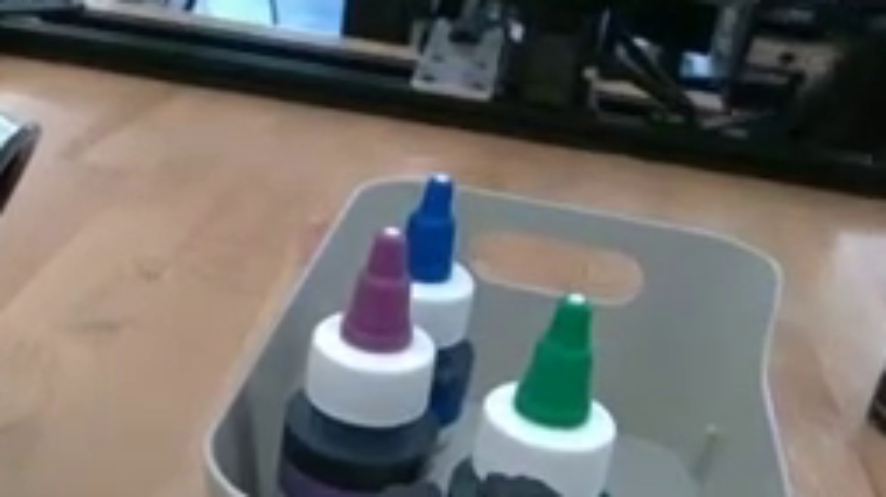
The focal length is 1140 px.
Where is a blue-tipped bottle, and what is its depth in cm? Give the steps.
Position in the image: (446, 285)
Endpoints: (437, 176), (449, 428)
Span in pixels = √((449 − 437)² + (428 − 176)²) = 252 px
True span ≈ 6.5 cm
Distance from the camera = focal length × true span / span in pixels = 1140 × 6.5 / 252 = 29.4 cm
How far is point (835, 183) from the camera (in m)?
0.69
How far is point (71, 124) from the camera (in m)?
0.65
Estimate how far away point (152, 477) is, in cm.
36.4
